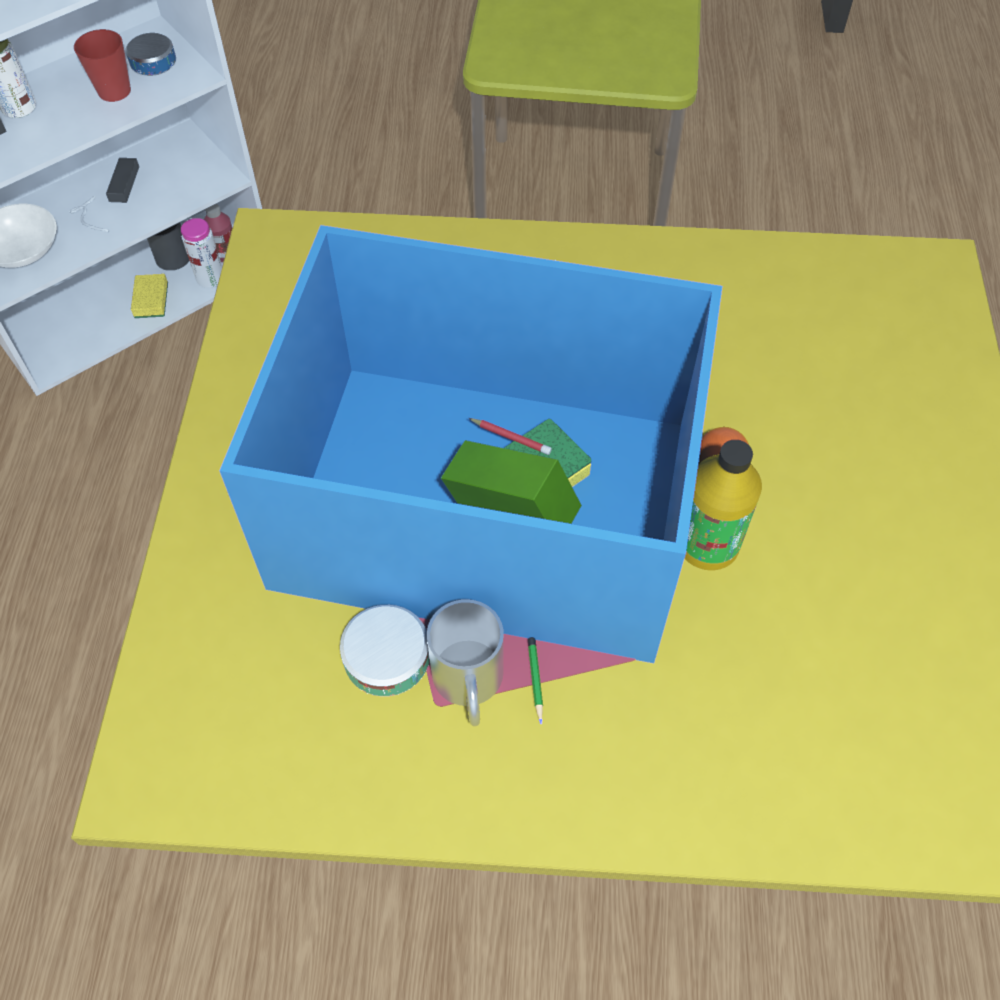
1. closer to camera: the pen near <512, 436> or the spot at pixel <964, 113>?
the pen near <512, 436>
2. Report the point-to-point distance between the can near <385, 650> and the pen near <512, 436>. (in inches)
10.9 in
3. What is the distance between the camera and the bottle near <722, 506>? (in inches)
41.3 in
